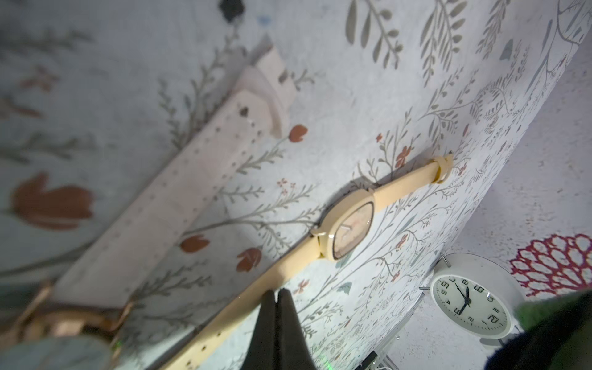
(1) Which of these two is further from the camera: the white-strapped rose-gold watch at pixel (179, 205), the white alarm clock at pixel (470, 304)? Reply in plain English.
Solution: Comparing the white-strapped rose-gold watch at pixel (179, 205) with the white alarm clock at pixel (470, 304), the object at greater depth is the white alarm clock.
(2) Can you tell how far point (202, 240) is from the camera? Reply in plain English.
Solution: Relative to the camera, point (202, 240) sits at a depth of 6.3 cm.
(3) So how far away from us is point (134, 358) in this picture? Reply in plain English.
Solution: From the look of it, point (134, 358) is 7.0 cm from the camera.
(4) How far from the camera would you say point (433, 117) is? Reply in plain English.
Solution: Point (433, 117) sits 11.7 cm from the camera.
